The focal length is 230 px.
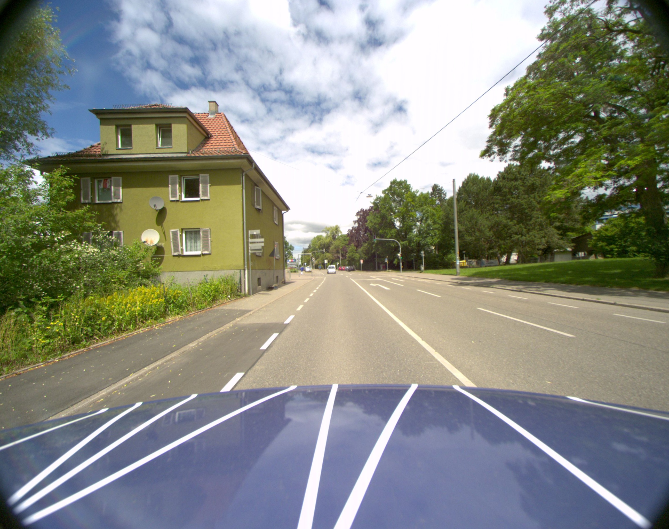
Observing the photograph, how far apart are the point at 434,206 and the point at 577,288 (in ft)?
152

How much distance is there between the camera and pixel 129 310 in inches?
237

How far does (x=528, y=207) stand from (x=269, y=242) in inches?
1425

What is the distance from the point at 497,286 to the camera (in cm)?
1470

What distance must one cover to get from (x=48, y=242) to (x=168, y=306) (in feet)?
9.84

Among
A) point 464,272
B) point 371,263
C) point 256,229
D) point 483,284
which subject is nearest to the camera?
point 256,229

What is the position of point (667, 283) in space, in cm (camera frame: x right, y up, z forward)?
(1435, -71, 1016)

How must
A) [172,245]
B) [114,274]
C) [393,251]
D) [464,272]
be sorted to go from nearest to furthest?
[114,274]
[172,245]
[464,272]
[393,251]

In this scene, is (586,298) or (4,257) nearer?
(4,257)

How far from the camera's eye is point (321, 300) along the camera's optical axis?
1153 centimetres

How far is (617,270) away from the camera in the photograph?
52.6ft

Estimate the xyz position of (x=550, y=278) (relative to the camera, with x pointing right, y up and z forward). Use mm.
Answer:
(14041, -717, 15380)

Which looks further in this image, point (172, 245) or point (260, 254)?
point (260, 254)

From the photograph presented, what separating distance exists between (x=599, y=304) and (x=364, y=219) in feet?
226

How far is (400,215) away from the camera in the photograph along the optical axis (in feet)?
154

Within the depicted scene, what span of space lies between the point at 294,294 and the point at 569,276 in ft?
59.2

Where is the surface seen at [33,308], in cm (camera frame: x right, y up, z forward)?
(-662, -90, 515)

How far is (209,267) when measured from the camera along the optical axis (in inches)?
464

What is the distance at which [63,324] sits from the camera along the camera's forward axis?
459 centimetres

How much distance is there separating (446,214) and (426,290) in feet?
98.5

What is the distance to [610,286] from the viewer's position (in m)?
11.0

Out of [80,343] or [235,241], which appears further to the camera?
[235,241]

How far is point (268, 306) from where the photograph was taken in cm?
1011
